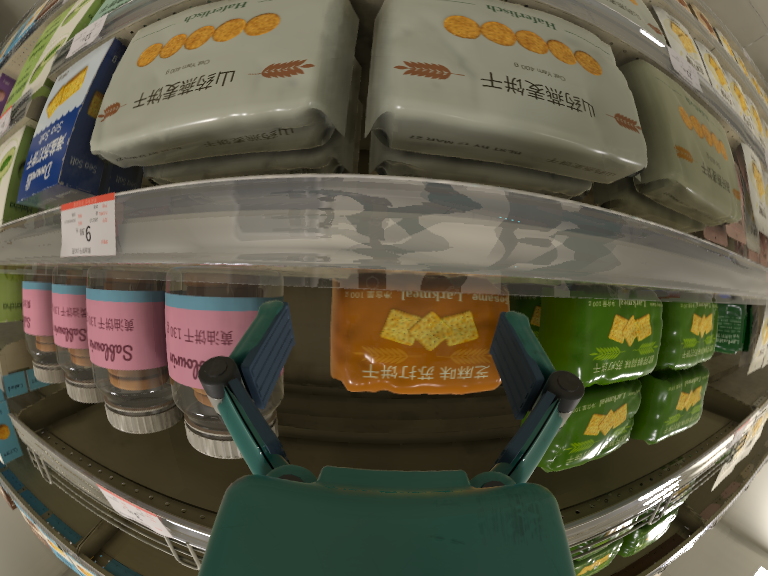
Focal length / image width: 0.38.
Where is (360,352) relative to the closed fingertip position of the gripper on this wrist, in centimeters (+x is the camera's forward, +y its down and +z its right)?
(1.4, 1.5, -1.7)

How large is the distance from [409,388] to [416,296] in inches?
1.95

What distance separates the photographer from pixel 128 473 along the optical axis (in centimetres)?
17.7

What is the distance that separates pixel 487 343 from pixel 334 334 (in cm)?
8.4

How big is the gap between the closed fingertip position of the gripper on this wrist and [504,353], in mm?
52

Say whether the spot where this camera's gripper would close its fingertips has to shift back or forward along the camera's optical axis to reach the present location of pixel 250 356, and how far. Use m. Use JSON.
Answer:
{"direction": "back", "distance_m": 0.039}

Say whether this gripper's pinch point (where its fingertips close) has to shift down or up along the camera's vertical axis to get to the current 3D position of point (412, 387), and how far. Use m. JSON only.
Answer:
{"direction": "down", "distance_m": 0.035}

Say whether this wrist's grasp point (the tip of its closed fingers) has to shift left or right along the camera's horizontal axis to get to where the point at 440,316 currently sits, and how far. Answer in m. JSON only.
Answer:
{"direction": "right", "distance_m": 0.025}

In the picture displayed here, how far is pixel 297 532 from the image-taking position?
37 mm

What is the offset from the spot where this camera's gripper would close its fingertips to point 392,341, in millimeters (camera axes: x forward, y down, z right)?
(12, 8, 0)

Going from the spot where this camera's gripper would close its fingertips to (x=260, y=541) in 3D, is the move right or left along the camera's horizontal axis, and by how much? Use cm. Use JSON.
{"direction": "left", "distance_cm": 2.6}

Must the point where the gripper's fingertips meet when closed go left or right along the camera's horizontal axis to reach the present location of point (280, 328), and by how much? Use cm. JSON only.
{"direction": "left", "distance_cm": 4.8}

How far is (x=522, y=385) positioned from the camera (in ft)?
0.323

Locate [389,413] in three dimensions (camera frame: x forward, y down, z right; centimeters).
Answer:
(43.8, 19.8, 0.9)

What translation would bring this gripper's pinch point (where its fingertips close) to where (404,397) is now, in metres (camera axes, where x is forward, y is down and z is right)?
(0.367, 0.177, 0.032)

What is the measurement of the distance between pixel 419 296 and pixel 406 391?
5.2 cm

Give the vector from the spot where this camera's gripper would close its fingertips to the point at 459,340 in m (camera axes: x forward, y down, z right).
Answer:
(0.014, 0.009, 0.035)

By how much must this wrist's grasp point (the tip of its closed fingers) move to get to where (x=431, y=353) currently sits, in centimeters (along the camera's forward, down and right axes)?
(1.4, 1.5, 2.0)

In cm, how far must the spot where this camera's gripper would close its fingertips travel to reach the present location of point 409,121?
12.3

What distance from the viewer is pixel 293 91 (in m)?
0.146
